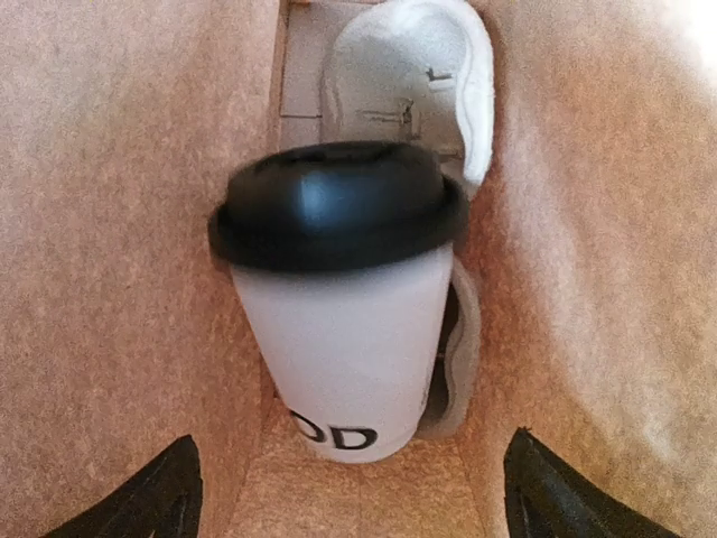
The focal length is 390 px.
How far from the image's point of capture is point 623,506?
0.052m

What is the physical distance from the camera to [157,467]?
7.3 centimetres

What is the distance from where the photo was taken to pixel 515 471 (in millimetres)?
86

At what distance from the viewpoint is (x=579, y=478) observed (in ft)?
0.213

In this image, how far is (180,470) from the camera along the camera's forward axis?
0.266 ft

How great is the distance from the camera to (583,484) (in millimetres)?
62

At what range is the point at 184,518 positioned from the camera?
0.260 feet

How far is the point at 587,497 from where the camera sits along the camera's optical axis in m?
0.058

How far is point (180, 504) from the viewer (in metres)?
0.079

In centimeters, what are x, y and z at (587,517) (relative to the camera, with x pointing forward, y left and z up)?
(5.3, -4.6, -4.8)

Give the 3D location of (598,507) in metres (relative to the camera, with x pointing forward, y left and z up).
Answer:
(0.054, -0.049, -0.047)
